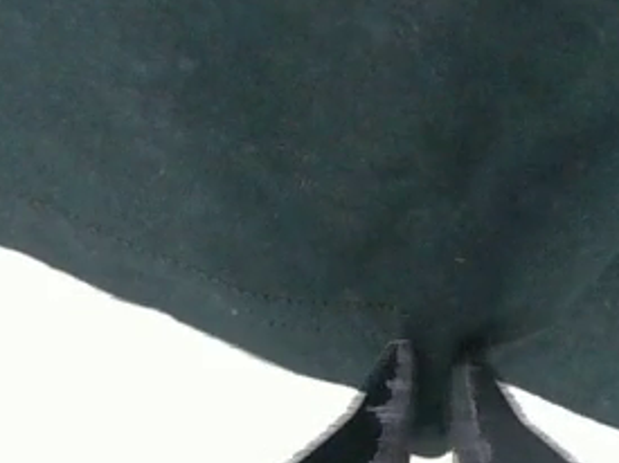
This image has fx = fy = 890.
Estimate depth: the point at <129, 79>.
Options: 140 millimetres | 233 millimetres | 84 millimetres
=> 140 millimetres
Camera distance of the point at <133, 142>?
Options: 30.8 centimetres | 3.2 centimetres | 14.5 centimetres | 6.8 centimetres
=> 14.5 centimetres
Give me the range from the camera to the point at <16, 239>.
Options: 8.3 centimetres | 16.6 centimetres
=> 16.6 centimetres
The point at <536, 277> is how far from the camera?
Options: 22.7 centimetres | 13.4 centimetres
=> 13.4 centimetres
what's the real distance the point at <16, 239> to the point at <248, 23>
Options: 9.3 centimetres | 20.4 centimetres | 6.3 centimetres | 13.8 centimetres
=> 6.3 centimetres
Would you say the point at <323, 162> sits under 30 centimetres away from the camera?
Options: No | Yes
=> Yes
